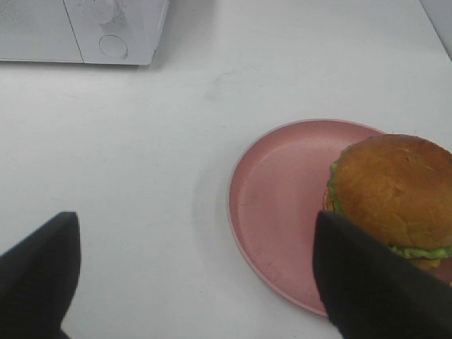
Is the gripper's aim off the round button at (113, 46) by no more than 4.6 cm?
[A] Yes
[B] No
B

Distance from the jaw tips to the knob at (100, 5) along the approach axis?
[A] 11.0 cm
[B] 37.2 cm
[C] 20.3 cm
B

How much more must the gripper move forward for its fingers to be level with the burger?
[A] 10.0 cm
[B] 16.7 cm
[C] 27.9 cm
B

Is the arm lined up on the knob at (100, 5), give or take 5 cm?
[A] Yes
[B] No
B

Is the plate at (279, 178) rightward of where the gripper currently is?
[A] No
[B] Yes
B

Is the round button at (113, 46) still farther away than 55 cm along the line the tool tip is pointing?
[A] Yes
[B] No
B

